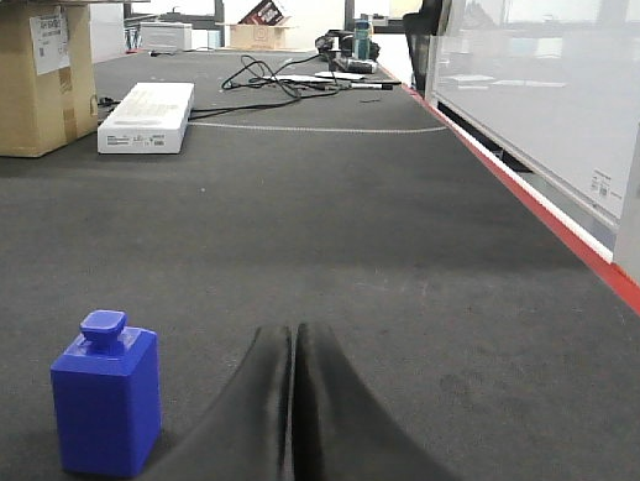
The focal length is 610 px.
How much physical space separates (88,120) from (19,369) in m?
0.817

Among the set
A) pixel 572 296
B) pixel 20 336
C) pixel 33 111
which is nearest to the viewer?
pixel 20 336

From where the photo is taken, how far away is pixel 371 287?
1.931 feet

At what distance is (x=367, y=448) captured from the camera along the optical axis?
0.078m

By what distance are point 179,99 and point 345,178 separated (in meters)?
0.532

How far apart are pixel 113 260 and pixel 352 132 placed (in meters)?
0.750

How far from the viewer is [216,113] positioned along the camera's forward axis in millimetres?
1432

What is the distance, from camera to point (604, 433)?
1.332 feet

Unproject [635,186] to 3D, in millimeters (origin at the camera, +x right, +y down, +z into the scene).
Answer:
(322, -56, 642)

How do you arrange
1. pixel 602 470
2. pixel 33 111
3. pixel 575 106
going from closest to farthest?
pixel 602 470
pixel 575 106
pixel 33 111

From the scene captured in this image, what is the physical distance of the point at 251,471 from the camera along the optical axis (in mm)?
72

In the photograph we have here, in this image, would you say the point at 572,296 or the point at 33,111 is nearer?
the point at 572,296

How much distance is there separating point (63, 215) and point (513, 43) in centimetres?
79.1

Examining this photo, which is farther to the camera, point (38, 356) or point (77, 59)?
point (77, 59)

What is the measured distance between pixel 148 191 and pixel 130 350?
0.541 meters

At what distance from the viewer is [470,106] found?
134.6cm

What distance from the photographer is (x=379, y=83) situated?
2004 mm

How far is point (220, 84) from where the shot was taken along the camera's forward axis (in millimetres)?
1941

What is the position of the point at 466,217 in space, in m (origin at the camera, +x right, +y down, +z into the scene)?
(0.188, -0.031, 0.796)

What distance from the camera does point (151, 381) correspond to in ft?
1.178

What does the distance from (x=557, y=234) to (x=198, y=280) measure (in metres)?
0.429

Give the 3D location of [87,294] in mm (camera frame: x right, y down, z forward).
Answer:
(-211, 49, 550)

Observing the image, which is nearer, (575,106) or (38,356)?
(38,356)
